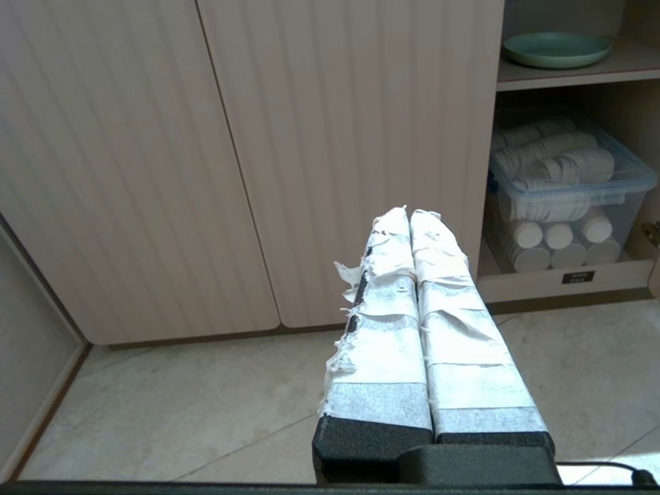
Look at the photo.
Input: Of the two, the point at (578, 297) and the point at (76, 212), which one is farther back?
Output: The point at (578, 297), it's more distant.
Input: Of the two, the tiled floor @ (205, 413) and the point at (372, 68), which one is farther back?
Output: The tiled floor @ (205, 413), it's more distant.
Input: Depth reading at the point at (407, 176) in mm?
Output: The point at (407, 176) sits about 751 mm away.
Input: Distance of the point at (176, 432) from the lens in mm?
Output: I'd say 853 mm.
Input: What depth does the camera see the point at (607, 64) at in mm?
Output: 796 mm or so.
Input: Please determine how far apart the tiled floor @ (205, 413) and the point at (76, 212) are. Use mm.
Output: About 434 mm.
Input: Compute the depth of the point at (8, 386) in camera coordinates. Use mm.
Output: It's roughly 848 mm from the lens.
